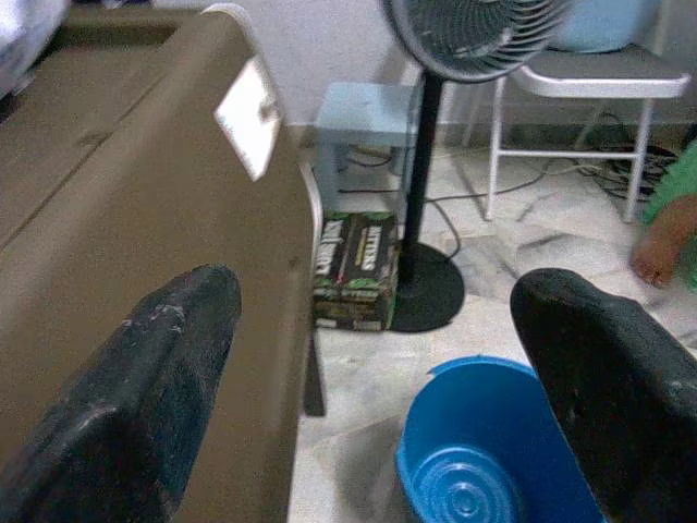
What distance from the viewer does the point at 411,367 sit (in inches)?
35.68

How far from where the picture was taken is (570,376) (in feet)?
0.26

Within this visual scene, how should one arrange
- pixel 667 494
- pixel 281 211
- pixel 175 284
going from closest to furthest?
1. pixel 667 494
2. pixel 175 284
3. pixel 281 211

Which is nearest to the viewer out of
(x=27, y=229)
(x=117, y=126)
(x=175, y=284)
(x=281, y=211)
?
(x=175, y=284)

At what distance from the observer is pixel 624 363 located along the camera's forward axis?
6.4 cm

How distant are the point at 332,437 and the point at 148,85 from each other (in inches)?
28.15

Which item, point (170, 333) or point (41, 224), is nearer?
point (170, 333)

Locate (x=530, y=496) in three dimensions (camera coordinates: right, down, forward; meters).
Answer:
(0.284, 0.367, 0.692)

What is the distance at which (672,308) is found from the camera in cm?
102.5

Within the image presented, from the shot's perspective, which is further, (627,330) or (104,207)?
(104,207)

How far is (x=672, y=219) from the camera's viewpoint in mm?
1053

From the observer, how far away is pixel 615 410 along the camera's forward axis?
6.6cm

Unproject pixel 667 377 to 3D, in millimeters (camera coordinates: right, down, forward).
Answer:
(42, 15, 59)

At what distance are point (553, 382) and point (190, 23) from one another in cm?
32.2

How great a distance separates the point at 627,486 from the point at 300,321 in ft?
0.90

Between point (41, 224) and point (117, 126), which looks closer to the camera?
point (41, 224)

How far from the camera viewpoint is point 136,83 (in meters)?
0.23

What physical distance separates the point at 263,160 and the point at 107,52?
12.5cm

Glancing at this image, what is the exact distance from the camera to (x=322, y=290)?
34.37 inches

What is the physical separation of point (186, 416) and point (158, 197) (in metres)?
0.14

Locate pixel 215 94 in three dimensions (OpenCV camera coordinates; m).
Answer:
(-0.080, -0.100, 0.260)

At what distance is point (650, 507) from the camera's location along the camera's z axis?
6.1cm

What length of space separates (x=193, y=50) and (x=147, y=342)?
0.25m
